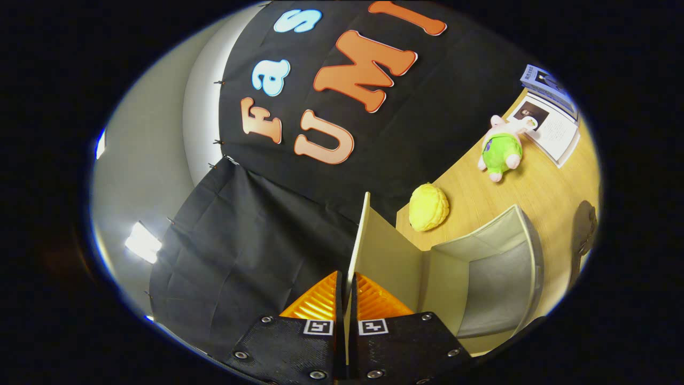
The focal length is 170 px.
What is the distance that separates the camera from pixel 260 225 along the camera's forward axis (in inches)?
39.42

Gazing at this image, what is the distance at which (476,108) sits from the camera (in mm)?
438

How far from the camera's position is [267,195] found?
110.9cm

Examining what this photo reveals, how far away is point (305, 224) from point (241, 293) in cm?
66.6

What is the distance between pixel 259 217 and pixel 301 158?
50.8cm

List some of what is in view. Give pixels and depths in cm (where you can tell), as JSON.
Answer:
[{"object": "booklet", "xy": [553, 128]}, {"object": "knobbly yellow plush ball", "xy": [429, 207], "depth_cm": 51.8}, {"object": "storage box", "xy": [491, 267]}, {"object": "wooden table", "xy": [534, 187]}]

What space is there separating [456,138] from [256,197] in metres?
1.206

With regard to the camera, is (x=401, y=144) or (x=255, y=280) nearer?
(x=401, y=144)

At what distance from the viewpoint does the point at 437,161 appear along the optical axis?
695 millimetres

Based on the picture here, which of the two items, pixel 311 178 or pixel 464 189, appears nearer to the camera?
pixel 464 189

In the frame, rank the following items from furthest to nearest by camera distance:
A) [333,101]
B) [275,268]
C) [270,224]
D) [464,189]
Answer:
[270,224]
[275,268]
[333,101]
[464,189]

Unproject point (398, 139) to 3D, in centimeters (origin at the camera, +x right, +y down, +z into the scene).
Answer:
(22.1, -29.4, 68.3)

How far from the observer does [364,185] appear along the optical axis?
0.961 m

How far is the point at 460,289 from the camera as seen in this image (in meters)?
0.274

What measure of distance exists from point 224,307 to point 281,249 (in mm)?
603

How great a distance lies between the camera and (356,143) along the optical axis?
2.516 ft

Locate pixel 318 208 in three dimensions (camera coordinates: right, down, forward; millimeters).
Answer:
(-190, 66, 1144)

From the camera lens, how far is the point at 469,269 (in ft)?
1.042
